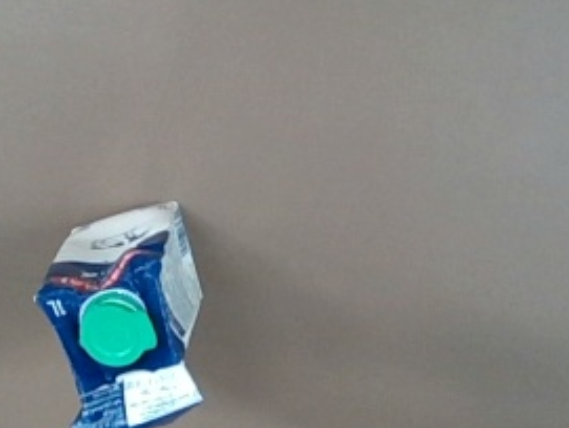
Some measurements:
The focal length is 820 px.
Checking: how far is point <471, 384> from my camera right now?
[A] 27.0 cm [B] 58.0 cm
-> B
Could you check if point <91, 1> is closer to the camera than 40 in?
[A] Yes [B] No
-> A
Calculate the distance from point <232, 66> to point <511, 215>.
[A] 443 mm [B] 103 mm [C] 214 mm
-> C
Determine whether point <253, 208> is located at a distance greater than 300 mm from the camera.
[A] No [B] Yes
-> B
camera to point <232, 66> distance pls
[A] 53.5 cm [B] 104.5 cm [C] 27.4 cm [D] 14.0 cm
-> A
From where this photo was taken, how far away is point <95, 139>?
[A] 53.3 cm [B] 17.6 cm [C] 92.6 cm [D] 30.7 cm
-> A
